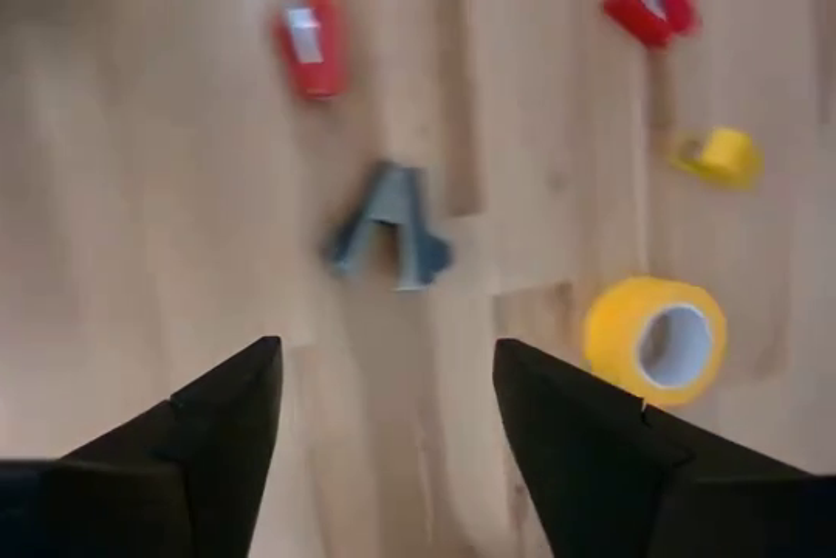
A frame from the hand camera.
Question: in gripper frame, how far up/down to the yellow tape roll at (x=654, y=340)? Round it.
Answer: Down 0.06 metres

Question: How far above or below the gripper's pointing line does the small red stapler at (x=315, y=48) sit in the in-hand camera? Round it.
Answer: Up 0.08 metres

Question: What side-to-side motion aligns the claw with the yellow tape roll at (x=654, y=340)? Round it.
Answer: Right 0.14 metres

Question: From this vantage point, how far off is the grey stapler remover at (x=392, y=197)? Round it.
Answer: 0.22 metres

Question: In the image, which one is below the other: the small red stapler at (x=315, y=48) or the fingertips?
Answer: The fingertips

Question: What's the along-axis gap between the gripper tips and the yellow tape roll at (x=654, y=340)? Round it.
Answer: 0.13 metres

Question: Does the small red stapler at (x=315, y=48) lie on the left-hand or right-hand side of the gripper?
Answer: Left

